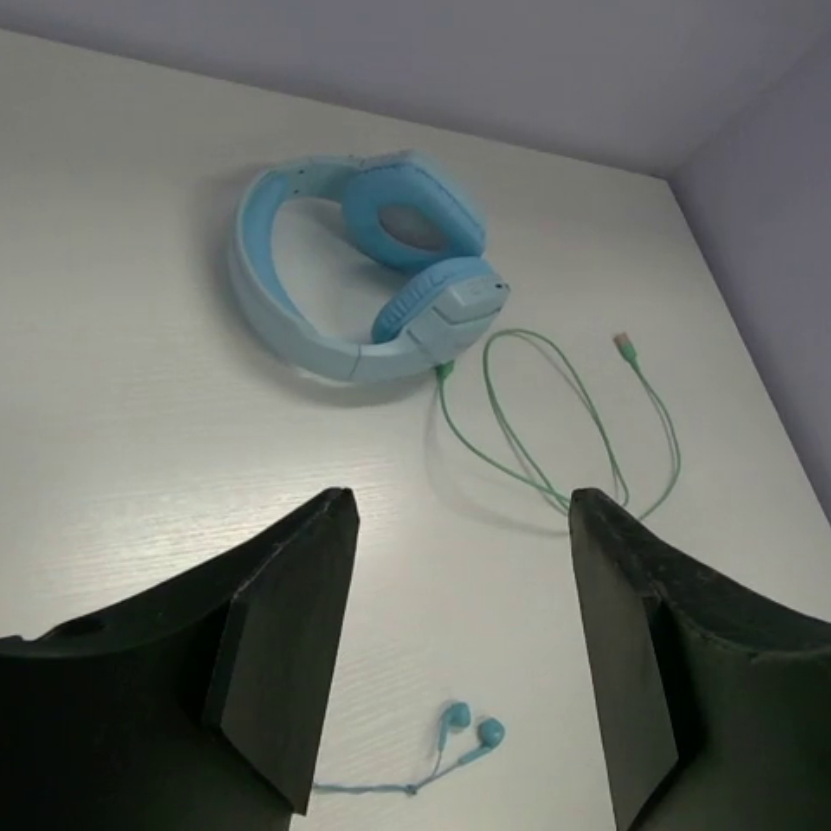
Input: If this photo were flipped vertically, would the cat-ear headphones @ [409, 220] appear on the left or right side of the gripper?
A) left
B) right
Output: A
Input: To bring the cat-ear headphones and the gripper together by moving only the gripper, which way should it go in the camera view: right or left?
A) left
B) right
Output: A
